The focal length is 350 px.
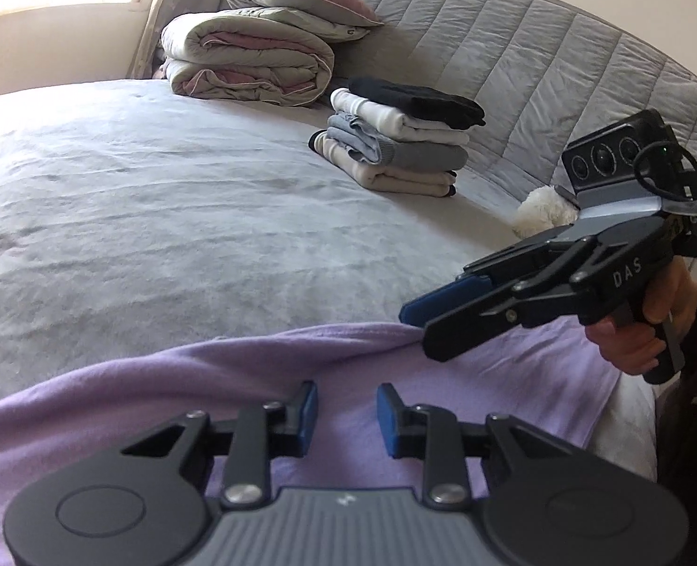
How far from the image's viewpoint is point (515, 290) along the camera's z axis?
139mm

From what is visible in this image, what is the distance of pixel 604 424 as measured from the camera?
19.9 centimetres

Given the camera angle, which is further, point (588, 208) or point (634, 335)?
point (588, 208)

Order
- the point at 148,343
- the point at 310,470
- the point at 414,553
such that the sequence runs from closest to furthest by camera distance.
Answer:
the point at 414,553
the point at 310,470
the point at 148,343

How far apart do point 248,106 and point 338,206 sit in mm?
636

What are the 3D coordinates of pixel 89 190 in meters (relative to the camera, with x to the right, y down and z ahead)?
(-0.236, -0.090, 0.250)

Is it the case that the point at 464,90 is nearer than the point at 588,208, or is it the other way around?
the point at 588,208

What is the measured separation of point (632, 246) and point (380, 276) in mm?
184

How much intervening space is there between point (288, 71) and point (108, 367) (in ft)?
3.566

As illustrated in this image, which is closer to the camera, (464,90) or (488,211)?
(488,211)

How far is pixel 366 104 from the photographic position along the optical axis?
18.01 inches

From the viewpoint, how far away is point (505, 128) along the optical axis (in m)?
0.765

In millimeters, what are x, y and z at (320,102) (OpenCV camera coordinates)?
(-93, -615, 1079)

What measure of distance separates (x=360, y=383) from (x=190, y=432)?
0.098 metres

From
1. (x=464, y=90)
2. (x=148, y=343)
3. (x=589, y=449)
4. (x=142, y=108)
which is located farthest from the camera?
(x=464, y=90)

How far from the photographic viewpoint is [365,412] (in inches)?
5.94

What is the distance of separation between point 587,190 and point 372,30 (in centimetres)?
118.4

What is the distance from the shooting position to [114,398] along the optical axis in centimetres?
10.2

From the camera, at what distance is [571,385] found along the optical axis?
22.2 cm

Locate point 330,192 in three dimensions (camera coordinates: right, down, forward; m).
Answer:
(-0.021, -0.108, 0.406)

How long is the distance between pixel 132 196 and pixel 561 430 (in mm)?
376

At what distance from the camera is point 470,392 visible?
18.7cm

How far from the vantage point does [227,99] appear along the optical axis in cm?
86.9
